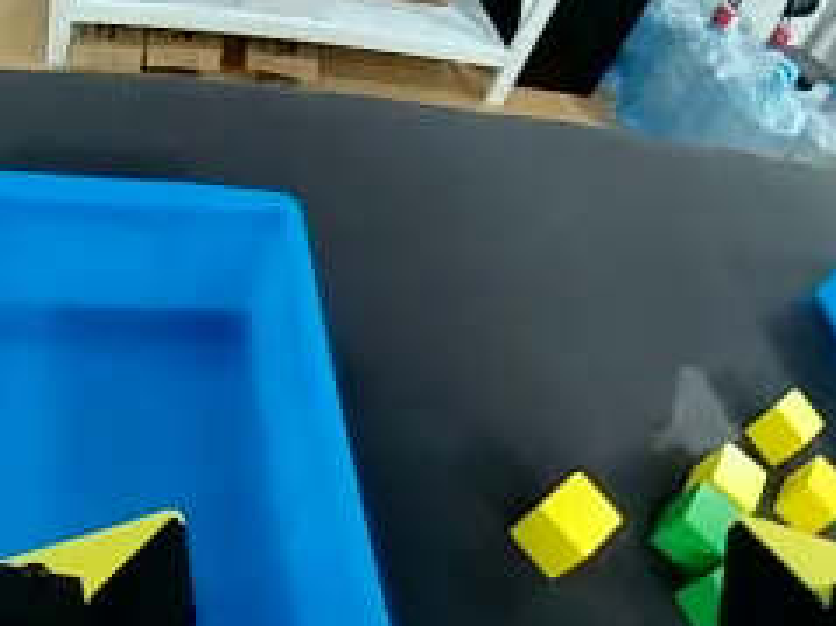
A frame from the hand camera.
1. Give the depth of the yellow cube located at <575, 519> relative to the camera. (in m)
0.294 metres
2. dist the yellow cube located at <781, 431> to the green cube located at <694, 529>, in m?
0.115 metres
